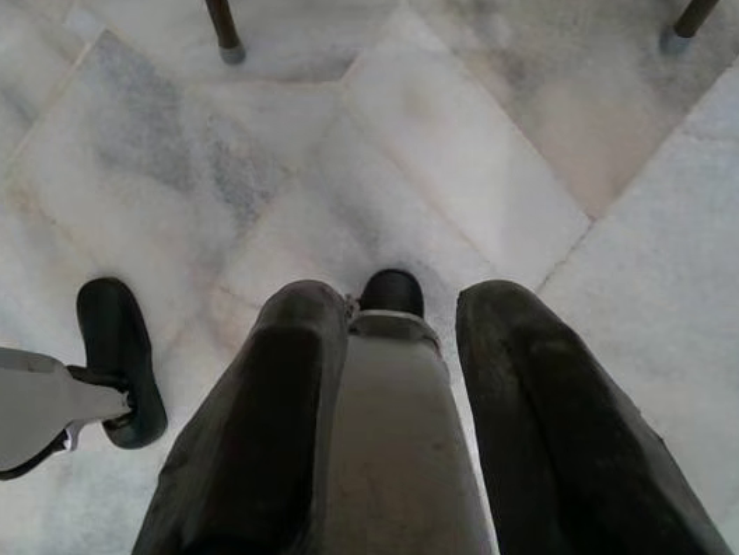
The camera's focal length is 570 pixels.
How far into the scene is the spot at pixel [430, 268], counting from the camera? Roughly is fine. The range from the camera to the spot at pixel [430, 268] is 0.63 m.
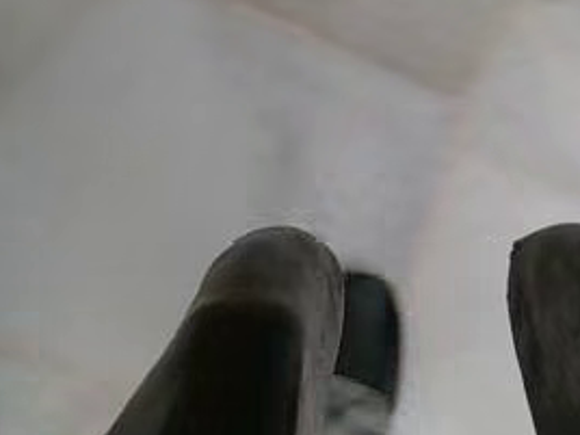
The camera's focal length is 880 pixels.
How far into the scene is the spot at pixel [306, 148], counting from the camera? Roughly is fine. The range from the camera to the spot at pixel [306, 148] is 0.63 m.
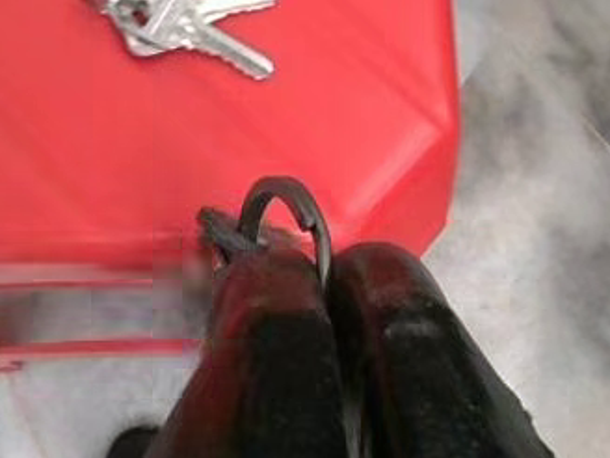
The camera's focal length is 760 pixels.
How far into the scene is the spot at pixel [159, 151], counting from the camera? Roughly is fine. The range from the camera to the spot at pixel [159, 151] is 0.22 m.
